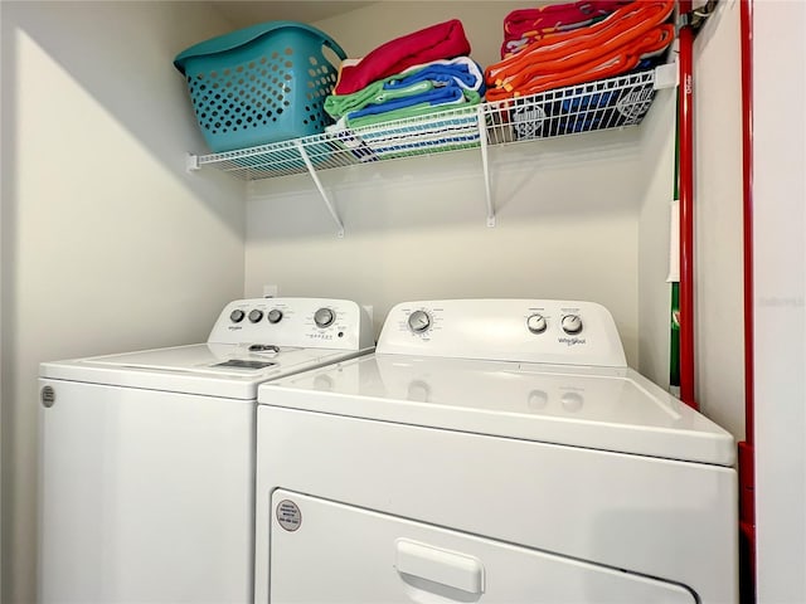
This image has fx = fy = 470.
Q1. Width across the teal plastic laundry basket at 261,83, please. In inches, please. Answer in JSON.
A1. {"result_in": 19.0}

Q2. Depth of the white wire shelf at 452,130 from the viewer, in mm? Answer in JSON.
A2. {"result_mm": 1361}

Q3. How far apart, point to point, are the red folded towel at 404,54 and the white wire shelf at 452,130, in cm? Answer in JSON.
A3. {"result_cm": 23.8}

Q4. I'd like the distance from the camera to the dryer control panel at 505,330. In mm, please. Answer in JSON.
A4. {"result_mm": 1235}

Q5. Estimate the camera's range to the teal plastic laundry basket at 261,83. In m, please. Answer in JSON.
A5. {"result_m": 1.417}

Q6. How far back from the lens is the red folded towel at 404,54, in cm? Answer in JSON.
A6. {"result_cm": 128.2}

